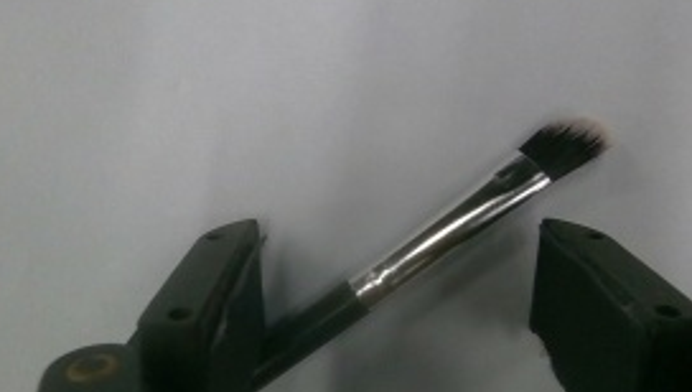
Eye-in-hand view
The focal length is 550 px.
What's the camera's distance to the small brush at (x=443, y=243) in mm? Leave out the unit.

106

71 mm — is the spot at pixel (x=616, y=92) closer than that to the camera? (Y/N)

N

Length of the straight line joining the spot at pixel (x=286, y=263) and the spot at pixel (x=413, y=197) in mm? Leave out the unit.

28

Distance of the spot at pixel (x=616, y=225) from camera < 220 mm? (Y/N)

Y

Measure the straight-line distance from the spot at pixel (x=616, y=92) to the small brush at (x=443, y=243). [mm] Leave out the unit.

45

